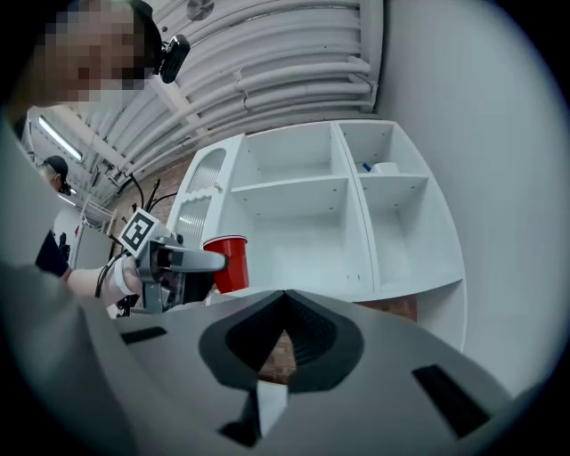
> The cup near (x=229, y=263) is how far from the camera (centimeters)? Roughly is fine.
19 cm.
> The spot at (x=333, y=188) is how far from the camera (centimeters)? Roughly is fine.
41 cm.
> The spot at (x=271, y=159) is how far from the camera (centimeters)? Roughly is fine.
68 cm.
> The spot at (x=280, y=143) is how far from the camera (centimeters)? Roughly is fine.
59 cm.
> The spot at (x=371, y=217) is how far from the camera (centimeters)? Roughly is fine.
53 cm.
> The spot at (x=308, y=263) is how far from the camera (centimeters)? Roughly is fine.
52 cm.
> How far away from the viewer does the spot at (x=349, y=266) sit (centimeters)? Roughly is fine.
41 cm.
> Estimate the camera's range to the spot at (x=281, y=175). Measure in centimeters. Roughly is fine.
72 cm.
